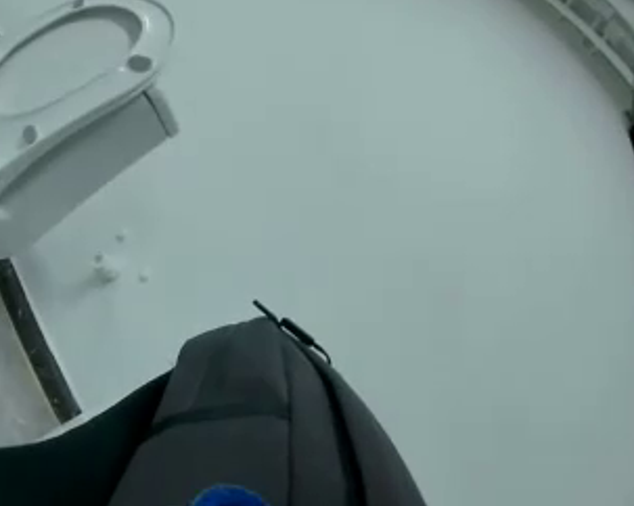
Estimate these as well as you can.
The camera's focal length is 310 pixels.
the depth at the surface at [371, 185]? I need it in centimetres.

97 centimetres

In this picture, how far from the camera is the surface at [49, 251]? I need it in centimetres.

77 centimetres

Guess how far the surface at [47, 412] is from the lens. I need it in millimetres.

604 millimetres

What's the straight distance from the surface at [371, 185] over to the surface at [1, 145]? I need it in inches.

34 inches

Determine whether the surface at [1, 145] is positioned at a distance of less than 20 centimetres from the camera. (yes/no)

no

